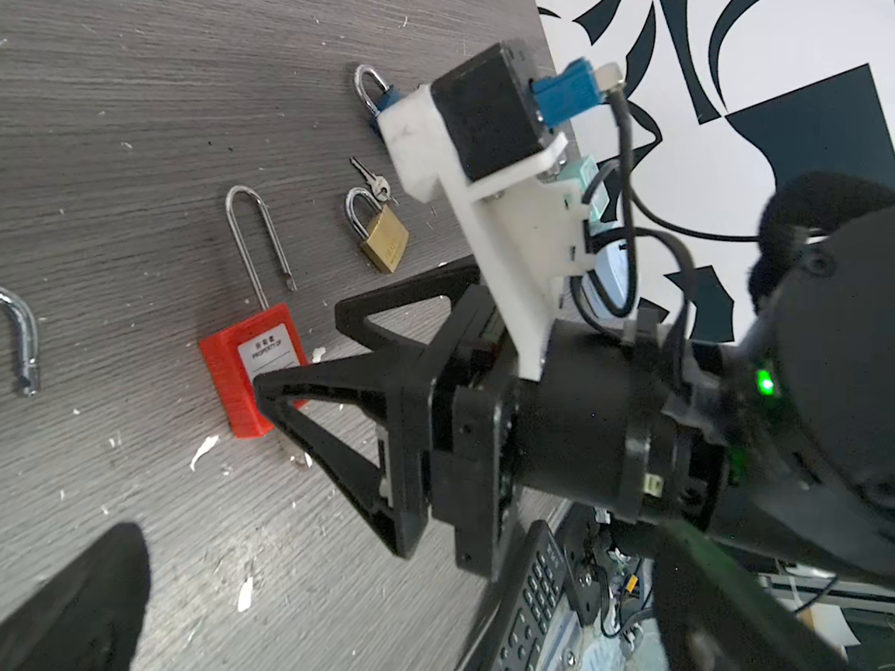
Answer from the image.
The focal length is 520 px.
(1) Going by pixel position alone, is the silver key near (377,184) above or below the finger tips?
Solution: In the shot, the silver key near (377,184) is above the finger tips.
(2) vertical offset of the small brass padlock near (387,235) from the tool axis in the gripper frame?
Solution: You'd move 4.9 centimeters down.
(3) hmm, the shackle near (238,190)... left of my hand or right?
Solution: The shackle near (238,190)? left.
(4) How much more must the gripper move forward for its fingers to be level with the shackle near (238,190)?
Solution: 18.8 centimeters more.
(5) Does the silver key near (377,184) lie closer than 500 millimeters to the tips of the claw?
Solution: Yes
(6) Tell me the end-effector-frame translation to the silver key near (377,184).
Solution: It's 0.6 centimeters left, 2.6 centimeters down and 27.1 centimeters forward.
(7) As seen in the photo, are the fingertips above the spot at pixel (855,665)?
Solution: Yes.
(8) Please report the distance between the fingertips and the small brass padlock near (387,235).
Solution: Roughly 24.8 centimeters.
